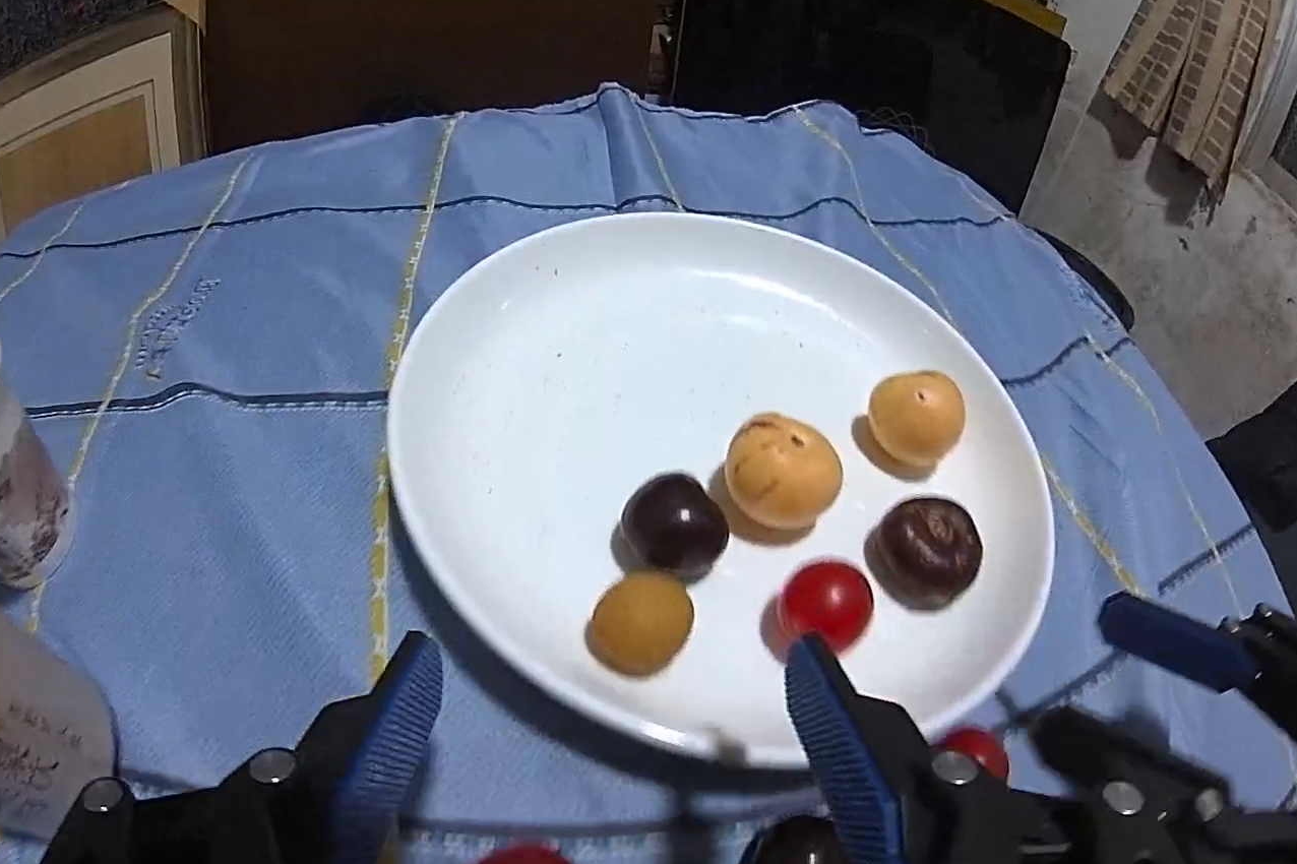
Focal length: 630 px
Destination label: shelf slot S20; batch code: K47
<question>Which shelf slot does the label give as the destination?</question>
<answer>Slot S20</answer>
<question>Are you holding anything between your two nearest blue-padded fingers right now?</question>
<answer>No, the fingers are open with nothing gripped between them.</answer>
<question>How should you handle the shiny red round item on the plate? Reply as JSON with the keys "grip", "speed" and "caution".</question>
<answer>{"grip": "light, with the fingers on opposite sides", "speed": "slow", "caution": "it is smooth and may roll away or get crushed if squeezed hard"}</answer>
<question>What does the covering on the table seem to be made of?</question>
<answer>It seems to be made of woven fabric.</answer>
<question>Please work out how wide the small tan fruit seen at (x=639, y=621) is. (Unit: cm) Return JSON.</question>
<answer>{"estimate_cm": 2.7}</answer>
